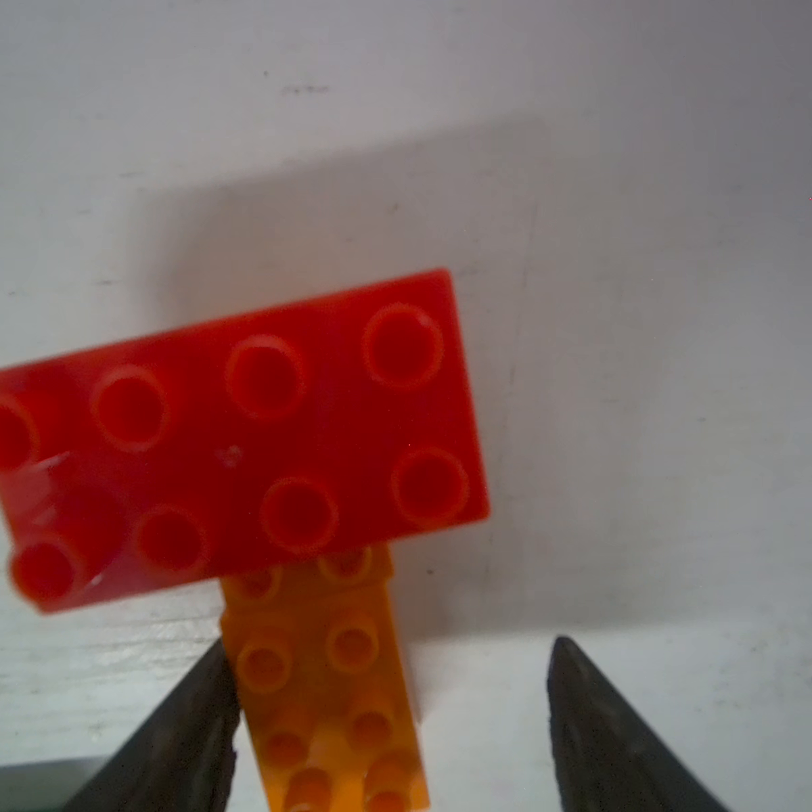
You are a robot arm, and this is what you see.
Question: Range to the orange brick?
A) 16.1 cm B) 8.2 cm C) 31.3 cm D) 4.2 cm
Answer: B)

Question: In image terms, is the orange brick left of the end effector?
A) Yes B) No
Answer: A)

